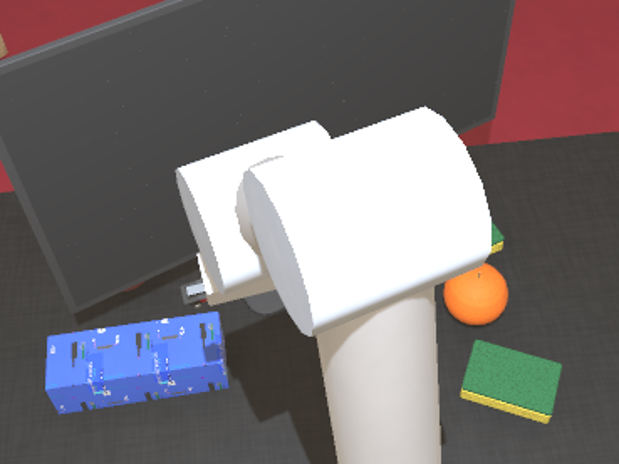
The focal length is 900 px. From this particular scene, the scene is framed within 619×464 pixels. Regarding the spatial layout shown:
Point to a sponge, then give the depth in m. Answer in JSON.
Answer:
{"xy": [512, 381], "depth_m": 1.046}

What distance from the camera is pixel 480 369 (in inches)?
41.60

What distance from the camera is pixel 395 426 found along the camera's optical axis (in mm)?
472

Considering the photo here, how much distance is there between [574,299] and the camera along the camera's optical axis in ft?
3.739

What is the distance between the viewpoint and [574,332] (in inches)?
43.74

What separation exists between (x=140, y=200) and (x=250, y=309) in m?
0.236

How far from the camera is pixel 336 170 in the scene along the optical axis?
380mm

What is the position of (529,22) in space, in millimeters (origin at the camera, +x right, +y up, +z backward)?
(592, 565, -2375)

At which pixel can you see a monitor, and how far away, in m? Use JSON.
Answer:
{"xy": [252, 77], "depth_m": 0.934}

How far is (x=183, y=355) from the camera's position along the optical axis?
1040 millimetres

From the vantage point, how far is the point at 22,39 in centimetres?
240.8

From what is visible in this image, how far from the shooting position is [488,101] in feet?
3.912

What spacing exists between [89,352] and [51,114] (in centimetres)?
32.7

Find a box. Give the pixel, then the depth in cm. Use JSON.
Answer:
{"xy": [136, 362], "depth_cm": 103.7}

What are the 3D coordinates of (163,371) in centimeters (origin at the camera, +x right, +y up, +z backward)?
(-16.5, -15.7, -103.0)
